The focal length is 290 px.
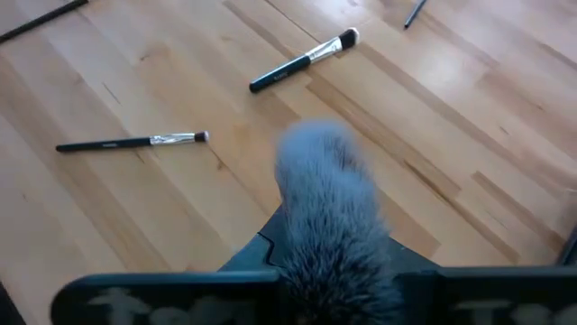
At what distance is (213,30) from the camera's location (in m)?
0.34

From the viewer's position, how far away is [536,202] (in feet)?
0.92

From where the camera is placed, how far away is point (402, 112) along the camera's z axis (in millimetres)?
311

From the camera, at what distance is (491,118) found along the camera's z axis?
0.32 m

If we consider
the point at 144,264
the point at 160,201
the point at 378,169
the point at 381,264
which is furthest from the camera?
the point at 378,169

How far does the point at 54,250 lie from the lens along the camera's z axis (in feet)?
0.78

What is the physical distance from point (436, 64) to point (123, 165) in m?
0.35

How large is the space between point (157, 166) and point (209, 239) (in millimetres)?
85

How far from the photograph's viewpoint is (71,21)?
32.9 centimetres

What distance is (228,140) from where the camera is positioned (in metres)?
0.28

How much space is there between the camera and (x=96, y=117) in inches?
11.21

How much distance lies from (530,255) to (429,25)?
10.93 inches

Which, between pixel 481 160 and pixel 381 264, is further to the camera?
pixel 481 160

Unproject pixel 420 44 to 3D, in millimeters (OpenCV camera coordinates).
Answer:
(161, -139, 352)

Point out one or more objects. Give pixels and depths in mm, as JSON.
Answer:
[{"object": "scattered brushes", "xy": [135, 143], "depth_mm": 274}]

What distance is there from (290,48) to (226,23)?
8.3 centimetres

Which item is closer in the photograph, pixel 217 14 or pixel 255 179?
pixel 255 179

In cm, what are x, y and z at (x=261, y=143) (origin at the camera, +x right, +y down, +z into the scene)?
(-2.5, -1.7, 28.7)
